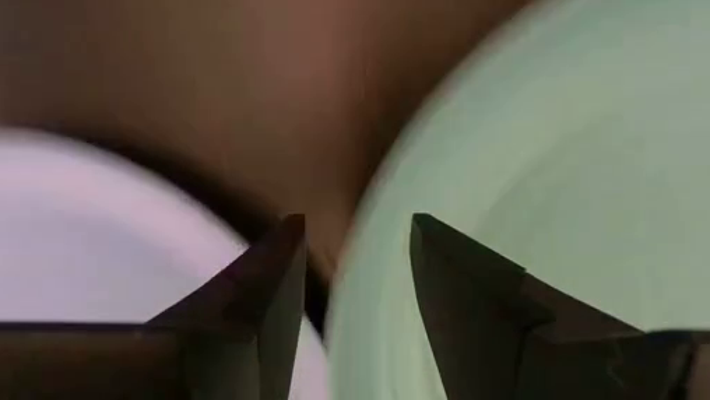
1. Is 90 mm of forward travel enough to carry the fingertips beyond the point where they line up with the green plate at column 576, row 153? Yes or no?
yes
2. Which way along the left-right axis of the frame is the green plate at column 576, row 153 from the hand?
right
